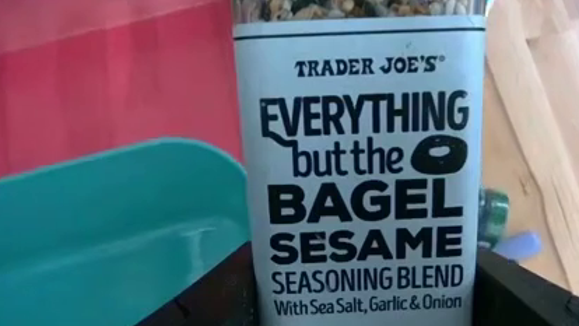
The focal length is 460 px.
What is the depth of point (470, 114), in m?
0.078
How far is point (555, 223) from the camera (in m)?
0.348
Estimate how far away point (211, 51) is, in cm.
38.6
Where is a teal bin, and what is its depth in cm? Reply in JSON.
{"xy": [35, 259], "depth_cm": 33.4}
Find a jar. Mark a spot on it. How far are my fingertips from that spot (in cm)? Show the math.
Where the fingertips would meet: pixel (367, 265), depth ≈ 10.9 cm
Jar: pixel (358, 9), depth ≈ 7.3 cm
Forward = object depth − fingertip depth = 7.3 − 10.9 = -3.6 cm
Right of the fingertips ≈ -0.5 cm
Down from the fingertips ≈ -4.7 cm
Distance = √(forward² + right² + down²) = √((-3.6)² + (-0.5)² + (-4.7)²) = 5.9 cm
